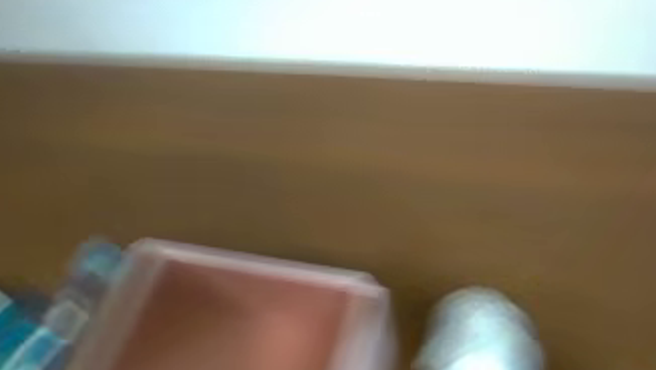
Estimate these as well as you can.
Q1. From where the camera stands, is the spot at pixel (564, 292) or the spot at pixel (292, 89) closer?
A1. The spot at pixel (564, 292) is closest.

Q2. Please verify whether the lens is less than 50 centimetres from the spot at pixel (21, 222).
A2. No.

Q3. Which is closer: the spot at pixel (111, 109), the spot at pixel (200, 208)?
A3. The spot at pixel (200, 208) sits closer.

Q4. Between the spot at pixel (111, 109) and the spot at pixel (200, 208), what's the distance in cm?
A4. Around 22.1 centimetres.

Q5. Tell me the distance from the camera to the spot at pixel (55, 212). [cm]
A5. The camera is 69.2 centimetres from the spot at pixel (55, 212).

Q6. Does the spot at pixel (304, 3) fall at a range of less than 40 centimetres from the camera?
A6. No.

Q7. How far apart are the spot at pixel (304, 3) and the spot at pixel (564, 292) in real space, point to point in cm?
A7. 39.6 centimetres

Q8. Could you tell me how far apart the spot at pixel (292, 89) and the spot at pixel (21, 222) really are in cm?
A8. Around 33.8 centimetres.

